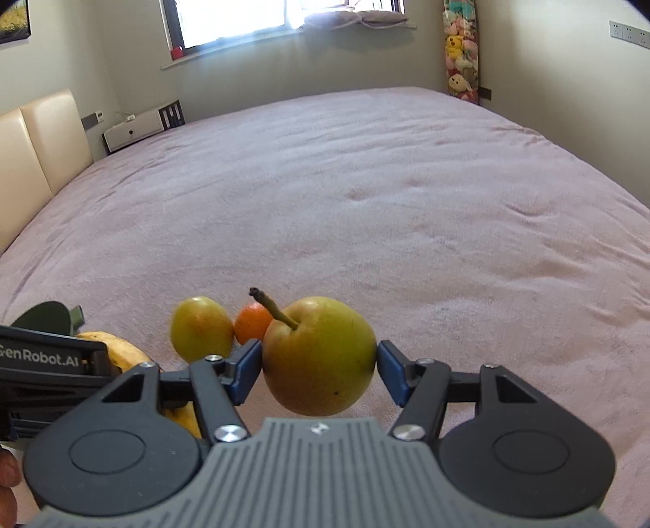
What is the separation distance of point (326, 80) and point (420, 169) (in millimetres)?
1784

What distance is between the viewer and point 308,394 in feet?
0.386

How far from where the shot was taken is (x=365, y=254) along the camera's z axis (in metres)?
0.353

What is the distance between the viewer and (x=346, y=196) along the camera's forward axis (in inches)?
18.42

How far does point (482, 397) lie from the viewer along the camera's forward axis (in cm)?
6.8

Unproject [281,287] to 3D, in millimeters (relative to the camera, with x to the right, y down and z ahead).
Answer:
(-44, 15, 334)

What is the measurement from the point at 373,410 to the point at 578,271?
0.303m

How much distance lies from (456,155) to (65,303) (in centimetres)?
79.6

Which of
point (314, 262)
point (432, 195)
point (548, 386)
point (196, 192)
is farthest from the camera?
point (196, 192)

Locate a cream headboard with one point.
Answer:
(37,142)

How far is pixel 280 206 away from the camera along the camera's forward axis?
0.476m

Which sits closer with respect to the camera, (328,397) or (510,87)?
(328,397)

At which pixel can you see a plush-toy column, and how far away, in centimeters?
[461,53], 158.4 centimeters

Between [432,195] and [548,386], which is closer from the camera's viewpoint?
[548,386]

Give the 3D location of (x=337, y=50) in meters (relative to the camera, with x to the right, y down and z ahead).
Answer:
(0.116, -1.566, 1.713)

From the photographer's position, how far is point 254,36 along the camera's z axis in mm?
1609

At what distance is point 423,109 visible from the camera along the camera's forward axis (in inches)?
35.00

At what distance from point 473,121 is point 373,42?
150.0 cm

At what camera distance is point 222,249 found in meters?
0.414

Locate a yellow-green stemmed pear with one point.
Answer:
(319, 353)

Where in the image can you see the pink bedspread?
[366, 195]
